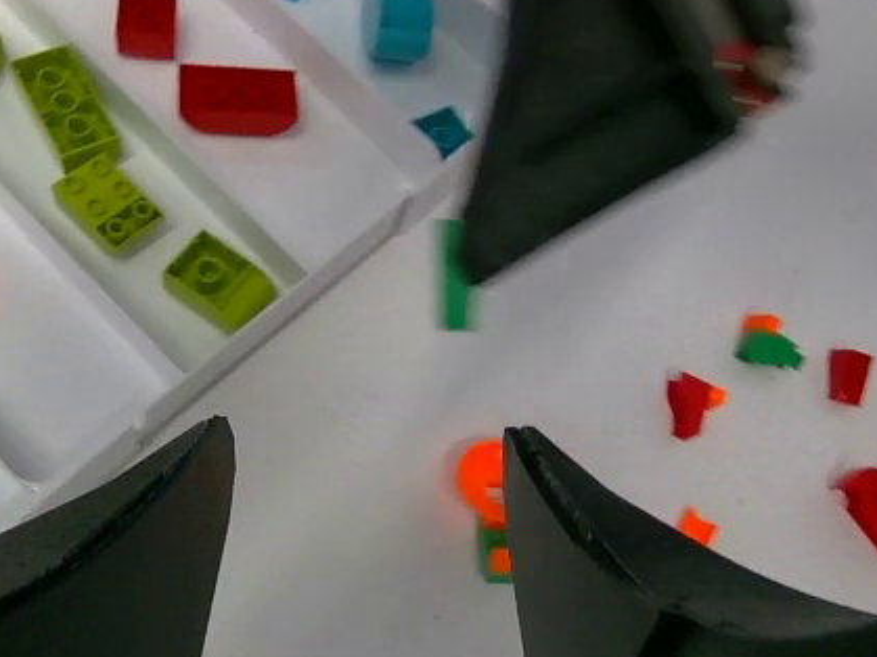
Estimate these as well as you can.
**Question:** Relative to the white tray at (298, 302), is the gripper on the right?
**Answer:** yes

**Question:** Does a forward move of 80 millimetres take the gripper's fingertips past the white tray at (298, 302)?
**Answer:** no

